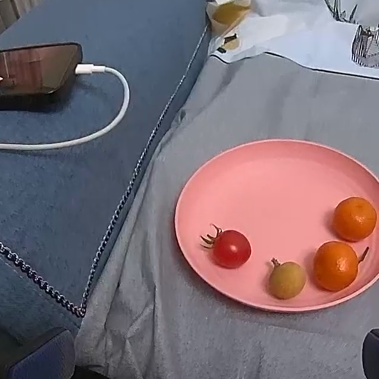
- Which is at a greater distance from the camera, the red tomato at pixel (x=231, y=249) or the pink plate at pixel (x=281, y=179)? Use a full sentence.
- Of the red tomato at pixel (x=231, y=249) and the pink plate at pixel (x=281, y=179), the one sitting further away is the pink plate.
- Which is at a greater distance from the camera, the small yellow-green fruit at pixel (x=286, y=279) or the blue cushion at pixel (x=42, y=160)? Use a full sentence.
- Of the small yellow-green fruit at pixel (x=286, y=279) and the blue cushion at pixel (x=42, y=160), the one sitting further away is the small yellow-green fruit.
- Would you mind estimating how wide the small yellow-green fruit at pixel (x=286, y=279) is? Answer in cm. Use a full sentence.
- The small yellow-green fruit at pixel (x=286, y=279) is roughly 3 cm across.
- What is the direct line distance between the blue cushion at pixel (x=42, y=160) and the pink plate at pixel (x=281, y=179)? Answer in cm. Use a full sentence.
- The Euclidean distance from the blue cushion at pixel (x=42, y=160) to the pink plate at pixel (x=281, y=179) measures 23 cm.
